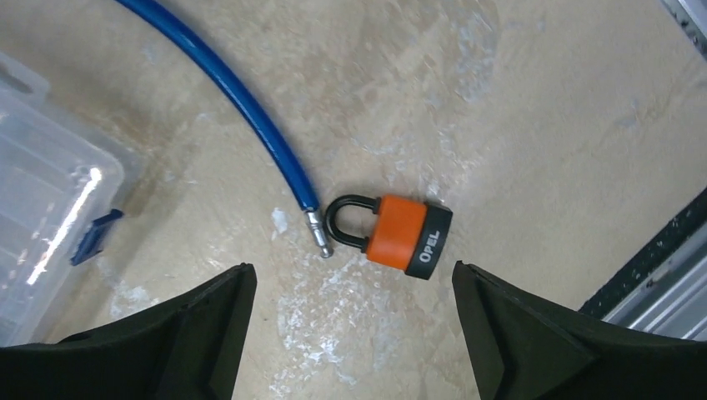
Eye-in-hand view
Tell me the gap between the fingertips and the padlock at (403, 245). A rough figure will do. 3 inches.
